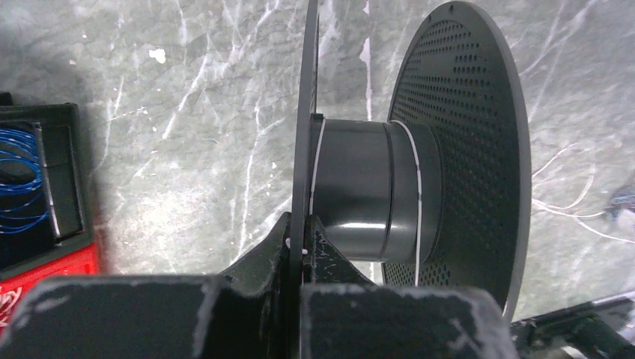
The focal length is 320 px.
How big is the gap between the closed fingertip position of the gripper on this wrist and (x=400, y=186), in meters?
0.05

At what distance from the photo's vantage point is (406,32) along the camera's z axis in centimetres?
29.8

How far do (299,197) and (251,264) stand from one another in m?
0.02

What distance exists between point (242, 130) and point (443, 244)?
0.703ft

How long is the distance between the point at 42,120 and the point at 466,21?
0.879 ft

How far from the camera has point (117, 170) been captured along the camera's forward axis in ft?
0.95

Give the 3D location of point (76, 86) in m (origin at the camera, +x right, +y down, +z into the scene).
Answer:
(-0.193, -0.077, 0.257)

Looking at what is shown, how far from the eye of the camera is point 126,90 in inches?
10.46

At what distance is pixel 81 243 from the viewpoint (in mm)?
269

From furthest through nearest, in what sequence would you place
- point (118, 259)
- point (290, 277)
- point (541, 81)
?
point (541, 81), point (118, 259), point (290, 277)

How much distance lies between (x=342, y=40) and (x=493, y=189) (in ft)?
0.73

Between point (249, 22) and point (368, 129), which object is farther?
point (249, 22)

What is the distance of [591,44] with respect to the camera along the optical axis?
34.6cm

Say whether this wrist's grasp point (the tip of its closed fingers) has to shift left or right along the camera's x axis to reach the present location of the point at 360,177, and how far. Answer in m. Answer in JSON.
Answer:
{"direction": "right", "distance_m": 0.027}

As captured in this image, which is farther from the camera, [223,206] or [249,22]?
[223,206]

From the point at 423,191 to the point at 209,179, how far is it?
0.22 meters

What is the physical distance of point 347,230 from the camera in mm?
155

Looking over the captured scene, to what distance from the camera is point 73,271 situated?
0.897ft

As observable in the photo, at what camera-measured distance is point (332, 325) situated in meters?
0.03

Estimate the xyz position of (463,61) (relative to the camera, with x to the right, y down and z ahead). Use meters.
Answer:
(0.061, -0.050, 0.133)

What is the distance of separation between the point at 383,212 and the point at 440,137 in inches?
1.71

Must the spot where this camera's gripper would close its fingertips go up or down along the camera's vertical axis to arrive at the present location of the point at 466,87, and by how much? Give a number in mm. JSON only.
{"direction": "up", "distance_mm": 56}

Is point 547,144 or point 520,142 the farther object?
point 547,144

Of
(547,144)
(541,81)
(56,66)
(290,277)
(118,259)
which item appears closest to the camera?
(290,277)

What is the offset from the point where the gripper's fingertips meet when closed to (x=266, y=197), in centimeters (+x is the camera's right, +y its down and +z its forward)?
(-4.5, -0.2, 18.2)

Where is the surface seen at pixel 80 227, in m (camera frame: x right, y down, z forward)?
(-0.198, 0.039, 0.268)

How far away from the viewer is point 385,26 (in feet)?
0.96
